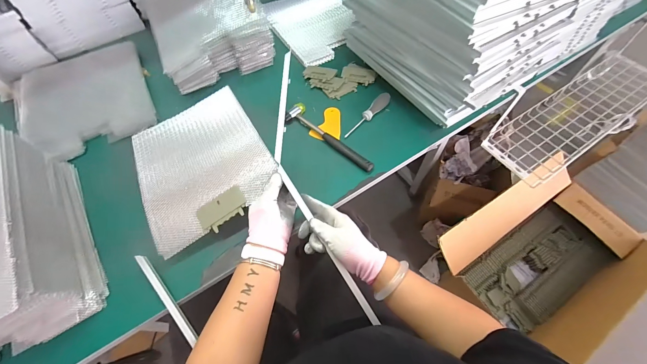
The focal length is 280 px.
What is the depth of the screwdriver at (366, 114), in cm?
63.9
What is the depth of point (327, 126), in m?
0.65
